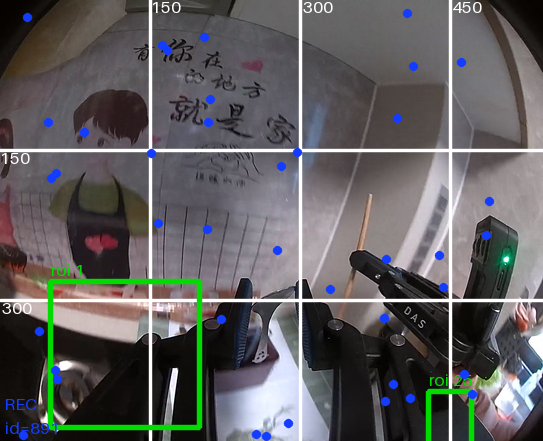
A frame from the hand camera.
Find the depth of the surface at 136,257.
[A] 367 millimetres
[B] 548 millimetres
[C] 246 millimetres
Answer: A
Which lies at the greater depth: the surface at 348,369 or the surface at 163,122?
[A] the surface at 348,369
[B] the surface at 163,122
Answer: B
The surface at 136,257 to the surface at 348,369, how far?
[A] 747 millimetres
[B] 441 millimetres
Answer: B
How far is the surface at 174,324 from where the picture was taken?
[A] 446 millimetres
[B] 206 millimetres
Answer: A
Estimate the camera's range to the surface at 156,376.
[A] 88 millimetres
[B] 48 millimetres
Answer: B
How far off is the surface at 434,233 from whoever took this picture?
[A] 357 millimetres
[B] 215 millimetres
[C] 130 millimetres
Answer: A
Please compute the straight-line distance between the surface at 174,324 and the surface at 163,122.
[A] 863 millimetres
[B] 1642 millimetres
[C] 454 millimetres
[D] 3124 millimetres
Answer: C
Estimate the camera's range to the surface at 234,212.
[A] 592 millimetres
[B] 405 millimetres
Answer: B
